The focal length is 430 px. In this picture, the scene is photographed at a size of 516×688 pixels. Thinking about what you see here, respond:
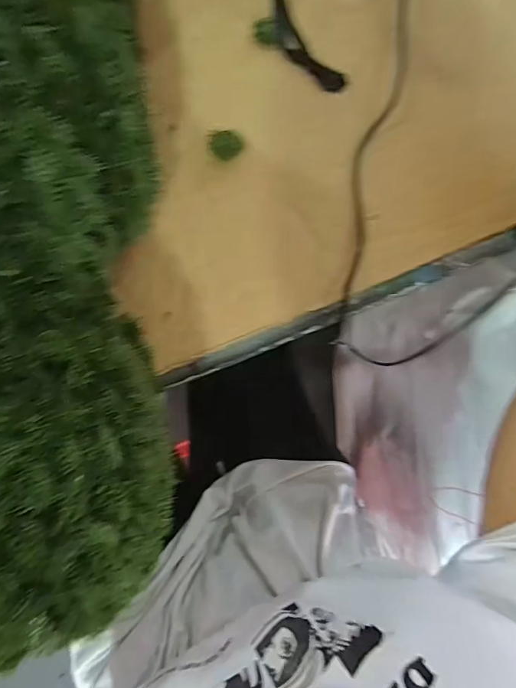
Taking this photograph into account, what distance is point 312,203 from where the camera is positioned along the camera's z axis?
0.375 metres

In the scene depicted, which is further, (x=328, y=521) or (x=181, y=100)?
(x=328, y=521)

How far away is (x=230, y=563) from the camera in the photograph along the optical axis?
42.8cm

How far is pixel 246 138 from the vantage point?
0.375 metres

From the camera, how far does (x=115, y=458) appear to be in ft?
0.669

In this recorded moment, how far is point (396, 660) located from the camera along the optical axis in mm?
266

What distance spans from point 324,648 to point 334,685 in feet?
0.080

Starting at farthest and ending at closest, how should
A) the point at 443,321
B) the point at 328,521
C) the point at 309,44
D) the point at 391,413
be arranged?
1. the point at 391,413
2. the point at 443,321
3. the point at 328,521
4. the point at 309,44

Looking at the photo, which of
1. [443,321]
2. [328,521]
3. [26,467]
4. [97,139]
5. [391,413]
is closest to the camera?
[26,467]

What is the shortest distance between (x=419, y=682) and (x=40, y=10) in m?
0.398

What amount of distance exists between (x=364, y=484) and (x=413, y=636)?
51.2 centimetres

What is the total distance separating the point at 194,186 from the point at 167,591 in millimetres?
385

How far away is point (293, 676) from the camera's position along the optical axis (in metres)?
0.296

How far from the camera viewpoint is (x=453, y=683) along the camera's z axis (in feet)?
0.784

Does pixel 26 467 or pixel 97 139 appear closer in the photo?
pixel 26 467

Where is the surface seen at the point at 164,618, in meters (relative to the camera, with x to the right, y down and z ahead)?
(-0.091, 0.269, 0.396)

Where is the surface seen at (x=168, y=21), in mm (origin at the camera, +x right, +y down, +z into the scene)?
(-75, -266, 368)

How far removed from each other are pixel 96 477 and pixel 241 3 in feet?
1.306

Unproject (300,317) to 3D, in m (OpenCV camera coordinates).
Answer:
(0.034, -0.021, 0.360)

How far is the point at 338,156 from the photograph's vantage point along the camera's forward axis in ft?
1.246

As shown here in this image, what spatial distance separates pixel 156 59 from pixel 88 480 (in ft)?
1.119

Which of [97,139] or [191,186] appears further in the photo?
[191,186]

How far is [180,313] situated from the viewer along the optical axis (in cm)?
34.7
